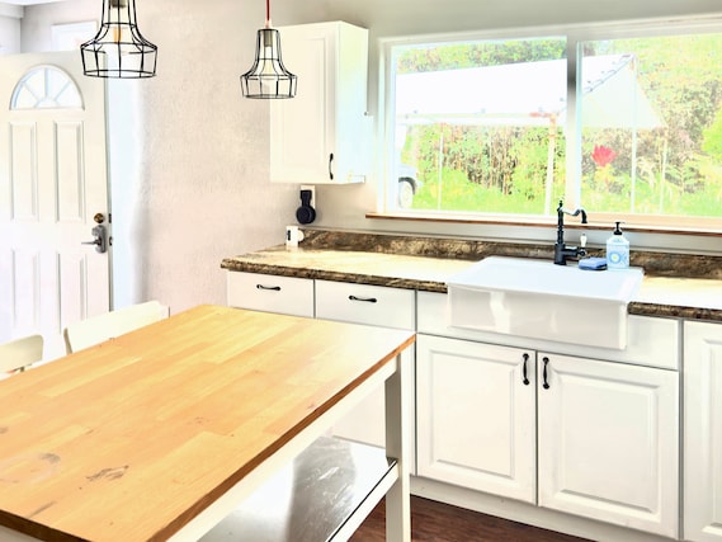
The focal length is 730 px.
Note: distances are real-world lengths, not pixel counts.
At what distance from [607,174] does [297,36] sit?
1.51 metres

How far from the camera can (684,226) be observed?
9.89 ft

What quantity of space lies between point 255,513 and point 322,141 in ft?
6.22

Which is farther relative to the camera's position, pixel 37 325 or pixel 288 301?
pixel 37 325

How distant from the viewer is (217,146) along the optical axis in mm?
3935

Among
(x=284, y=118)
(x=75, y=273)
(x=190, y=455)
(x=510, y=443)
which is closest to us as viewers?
(x=190, y=455)

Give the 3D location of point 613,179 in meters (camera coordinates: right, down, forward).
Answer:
(1.08, -0.39, 3.16)

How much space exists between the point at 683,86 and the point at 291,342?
6.59 feet

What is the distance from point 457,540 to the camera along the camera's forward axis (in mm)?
2723

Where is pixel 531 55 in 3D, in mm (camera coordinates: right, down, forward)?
(756, -960, 3265)

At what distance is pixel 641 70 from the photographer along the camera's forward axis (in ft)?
10.1

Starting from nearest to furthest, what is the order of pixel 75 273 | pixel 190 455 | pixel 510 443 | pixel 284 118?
pixel 190 455 → pixel 510 443 → pixel 284 118 → pixel 75 273

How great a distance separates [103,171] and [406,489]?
2.70 meters

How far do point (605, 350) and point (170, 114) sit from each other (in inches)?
106

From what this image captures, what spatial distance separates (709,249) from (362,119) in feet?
5.28

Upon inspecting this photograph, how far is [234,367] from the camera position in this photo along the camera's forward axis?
72.0 inches

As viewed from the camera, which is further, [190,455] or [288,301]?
[288,301]

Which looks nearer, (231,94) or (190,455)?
(190,455)

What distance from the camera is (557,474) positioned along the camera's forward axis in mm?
2667

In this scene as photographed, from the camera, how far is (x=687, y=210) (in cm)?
303

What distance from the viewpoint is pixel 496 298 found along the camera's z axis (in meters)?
2.60

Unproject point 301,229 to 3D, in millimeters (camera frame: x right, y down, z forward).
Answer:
(-307, -215, 3746)

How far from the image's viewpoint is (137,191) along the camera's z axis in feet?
13.8
